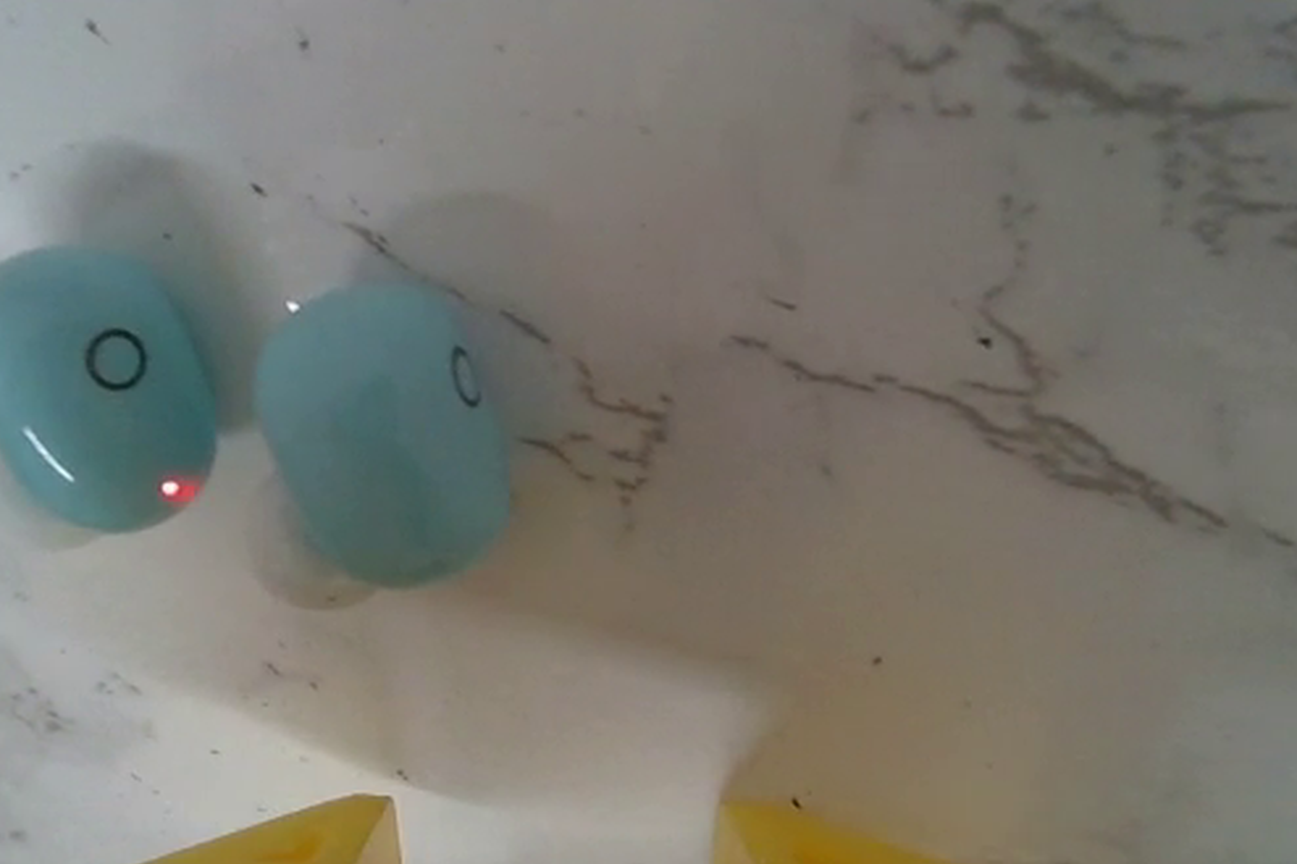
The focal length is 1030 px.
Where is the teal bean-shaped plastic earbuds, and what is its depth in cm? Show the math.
Position in the image: (382, 432)
Opposite edges: (329, 291), (442, 577)
Apparent size = √((442 - 329)² + (577 - 291)²) = 308 px
Real size ≈ 2.0 cm
Depth = focal length × real size / apparent size = 1030 × 2.0 / 308 = 6.7 cm
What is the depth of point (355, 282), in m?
0.074
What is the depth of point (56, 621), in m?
0.100
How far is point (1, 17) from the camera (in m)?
0.070
